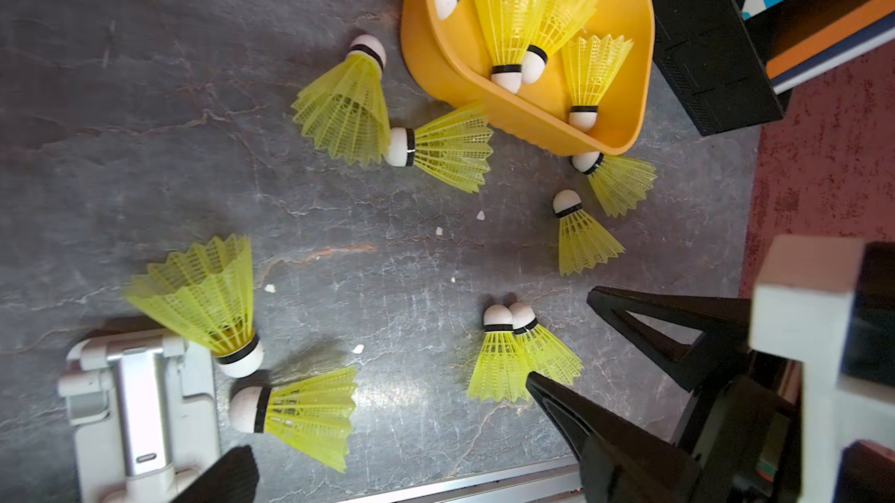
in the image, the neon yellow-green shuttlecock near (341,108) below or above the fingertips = Above
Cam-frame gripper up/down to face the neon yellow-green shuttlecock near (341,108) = Up
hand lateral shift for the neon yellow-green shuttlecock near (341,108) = 5.7 centimetres left
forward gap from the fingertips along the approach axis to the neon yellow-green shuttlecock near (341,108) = 21.1 centimetres
